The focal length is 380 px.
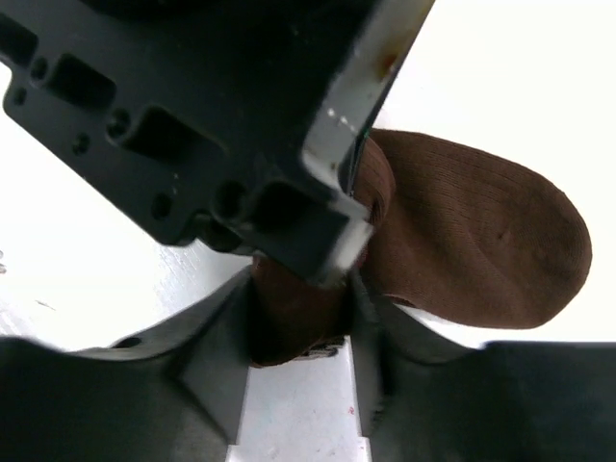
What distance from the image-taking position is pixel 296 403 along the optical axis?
159mm

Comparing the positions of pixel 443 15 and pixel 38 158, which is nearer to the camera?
pixel 38 158

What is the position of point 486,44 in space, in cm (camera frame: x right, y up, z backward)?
(8.6, 9.3, -19.0)

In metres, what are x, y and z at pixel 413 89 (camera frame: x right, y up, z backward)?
(0.046, 0.066, -0.179)

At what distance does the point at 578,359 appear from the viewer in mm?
33

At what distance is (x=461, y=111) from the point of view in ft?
0.604

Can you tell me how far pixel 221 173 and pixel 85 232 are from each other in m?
0.129

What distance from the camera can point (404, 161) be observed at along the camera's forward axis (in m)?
0.155

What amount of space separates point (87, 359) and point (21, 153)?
0.449 ft

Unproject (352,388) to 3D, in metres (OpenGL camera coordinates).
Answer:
(0.016, -0.069, -0.164)

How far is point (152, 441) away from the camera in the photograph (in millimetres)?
59

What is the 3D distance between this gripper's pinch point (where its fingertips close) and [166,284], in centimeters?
5.4

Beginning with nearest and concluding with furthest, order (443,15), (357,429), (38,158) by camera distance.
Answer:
(38,158) < (357,429) < (443,15)

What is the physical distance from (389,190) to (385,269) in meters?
0.031

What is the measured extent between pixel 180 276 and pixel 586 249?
0.175m

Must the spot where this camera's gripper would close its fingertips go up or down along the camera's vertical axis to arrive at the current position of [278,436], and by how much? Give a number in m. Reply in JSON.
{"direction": "down", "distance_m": 0.068}

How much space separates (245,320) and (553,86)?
0.198 m

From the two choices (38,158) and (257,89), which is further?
(38,158)

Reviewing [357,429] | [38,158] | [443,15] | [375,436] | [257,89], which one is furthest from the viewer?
[443,15]

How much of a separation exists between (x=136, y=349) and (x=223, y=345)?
0.023 metres

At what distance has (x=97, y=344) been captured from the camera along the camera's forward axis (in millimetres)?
143

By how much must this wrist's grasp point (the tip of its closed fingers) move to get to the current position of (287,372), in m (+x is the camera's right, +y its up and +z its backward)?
(-0.007, -0.041, -0.009)

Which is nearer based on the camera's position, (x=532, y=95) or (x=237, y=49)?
(x=237, y=49)

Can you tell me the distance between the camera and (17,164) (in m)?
0.140

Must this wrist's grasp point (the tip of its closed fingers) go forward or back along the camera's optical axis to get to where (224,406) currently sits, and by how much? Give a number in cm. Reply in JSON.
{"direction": "back", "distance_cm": 5.9}

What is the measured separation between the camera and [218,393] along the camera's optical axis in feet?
0.276

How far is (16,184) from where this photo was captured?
0.457 ft
